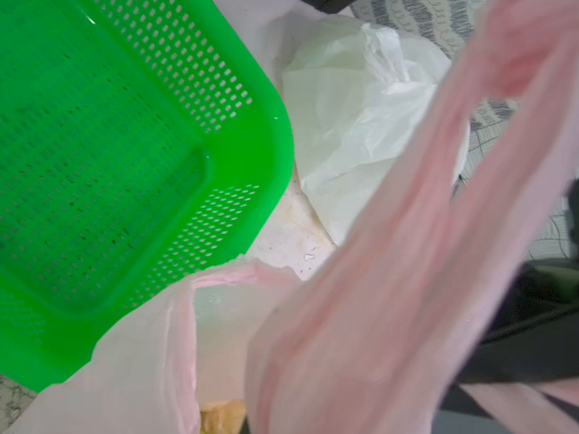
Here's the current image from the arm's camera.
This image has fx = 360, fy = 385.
Estimate the camera's range to the green basket at (35, 136). Answer in centimeters. No need to be exact. Just the number.
=> 28
Work out how far left or right the green basket at (35, 136) is from the claw. Answer in centimeters. No need to be exact. Just the number. Positive means left.
=> +19
Self-check: in my camera frame, up or down to aim at the green basket at (35, 136)?
=> up
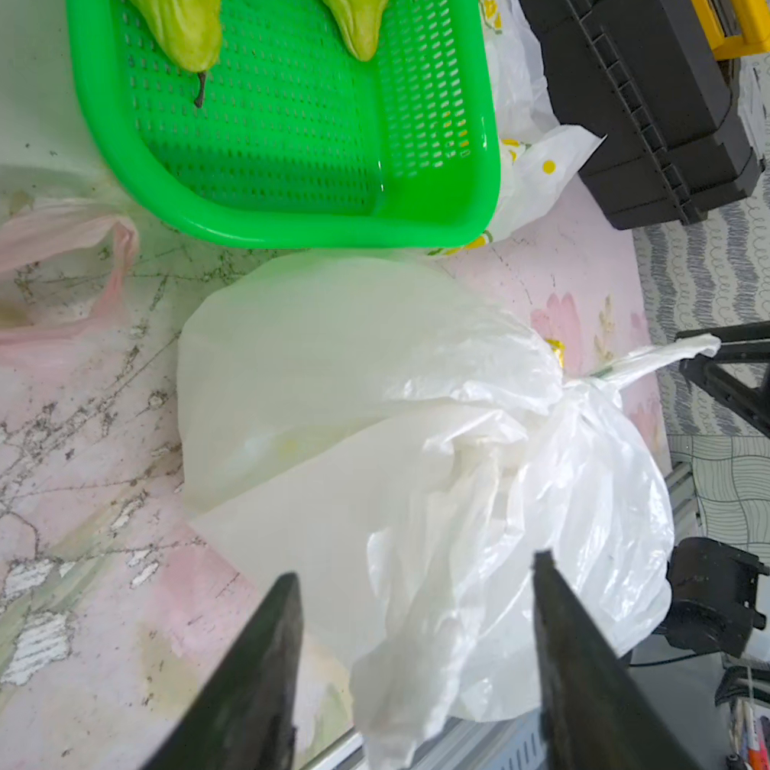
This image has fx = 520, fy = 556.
Estimate the camera's range to the green basket at (330, 151). Answer in centimeters. No need to be exact. Just the number.
=> 39
Work out how far left or right the green basket at (330, 151) is from the claw. Answer in centimeters. No need to be exact. Just the number. Positive means left.
=> +7
Self-check: in my camera frame, up or down to aim at the green basket at (330, 151)?
=> up
